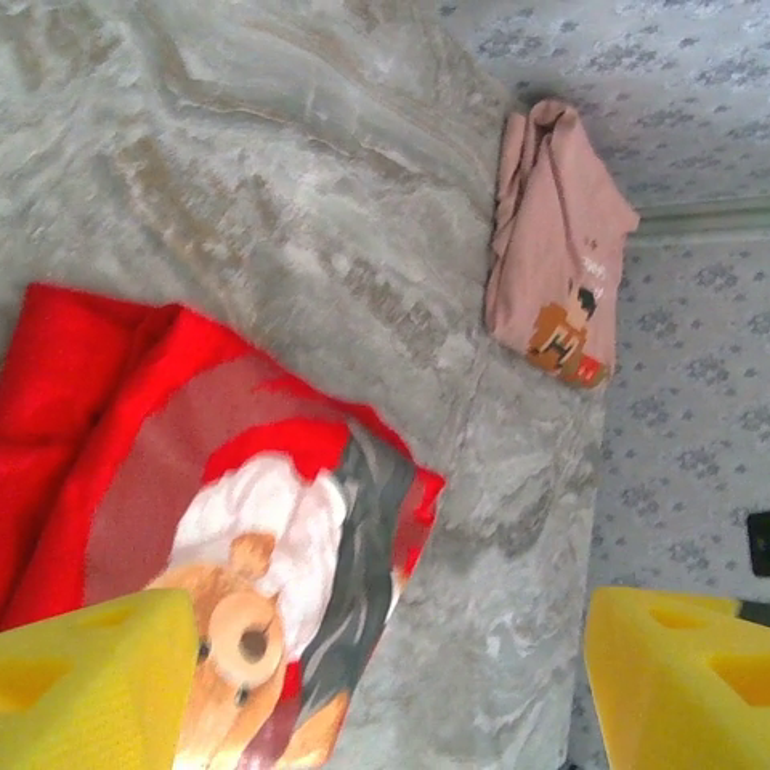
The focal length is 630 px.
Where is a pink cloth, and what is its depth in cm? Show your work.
Position in the image: (567, 220)
Opposite edges: (550, 373), (577, 111)
Apparent size = √((577 - 550)² + (373 - 111)²) = 263 px
Actual size ≈ 23.3 cm
Distance from the camera = focal length × actual size / apparent size = 630 × 23.3 / 263 = 55.8 cm
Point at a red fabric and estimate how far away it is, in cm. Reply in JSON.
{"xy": [92, 361], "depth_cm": 25.6}
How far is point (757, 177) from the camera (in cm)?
66.6
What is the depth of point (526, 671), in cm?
66.2
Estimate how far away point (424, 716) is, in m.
0.514
